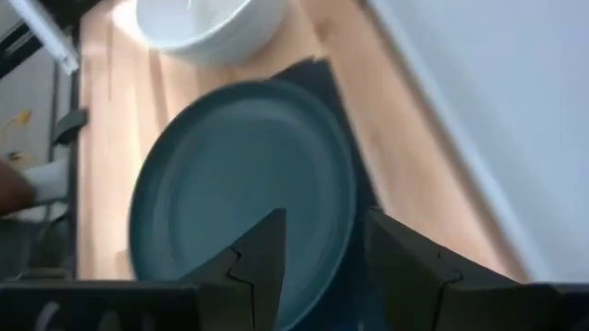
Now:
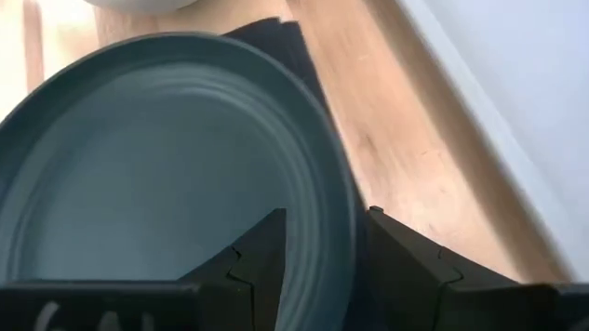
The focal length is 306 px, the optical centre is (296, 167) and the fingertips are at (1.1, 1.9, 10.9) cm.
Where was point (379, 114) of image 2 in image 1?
[385, 117]
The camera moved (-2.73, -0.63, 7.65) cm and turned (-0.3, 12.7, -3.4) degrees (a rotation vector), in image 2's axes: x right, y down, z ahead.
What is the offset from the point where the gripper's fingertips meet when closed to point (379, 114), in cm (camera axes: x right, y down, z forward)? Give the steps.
In image 1: (385, 117)
Lens distortion: small
Without the rotation = (385, 117) rotated by (0.3, -12.7, 3.4) degrees = (318, 121)
Disparity in x = 318 − 379 = -61 px
Pixels from centre = 318 − 296 = 22 px
Depth = (focal length × move right − pixels from centre × move ahead) / disparity = (306 × (-2.73) − 22 × 7.65) / (-61) = (-835.38 − 168.3) / (-61) = -1003.68 / (-61) = 16.5 cm
Right of the camera = (x − centre x) × depth / focal length = (379 − 296) × 16.5 / 306 = 4.5 cm
Down from the camera = (y − centre y) × depth / focal length = (114 − 167) × 16.5 / 306 = -2.9 cm
From the fingertips = (right, down, depth) − fingertips = (4.5, -2.9, 16.5) − (1.1, 1.9, 10.9) = (3.4, -4.8, 5.6) cm
Between the fingers? no
